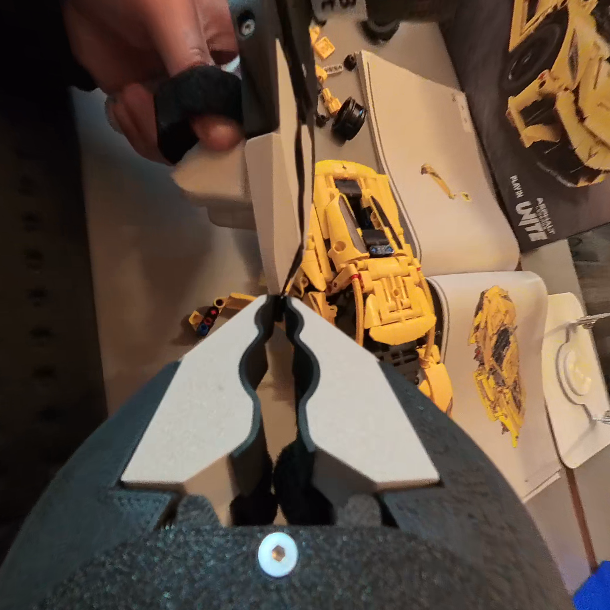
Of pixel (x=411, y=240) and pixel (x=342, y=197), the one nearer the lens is pixel (x=342, y=197).
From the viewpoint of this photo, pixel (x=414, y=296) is 24.7 cm away.
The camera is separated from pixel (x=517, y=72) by 44.5 cm.
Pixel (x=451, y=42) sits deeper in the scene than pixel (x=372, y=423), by 42.1 cm.
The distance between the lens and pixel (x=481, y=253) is 39.6 cm.
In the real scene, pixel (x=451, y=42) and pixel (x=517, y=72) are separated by 10.9 cm, point to point.
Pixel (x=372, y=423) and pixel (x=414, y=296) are 18.7 cm apart.
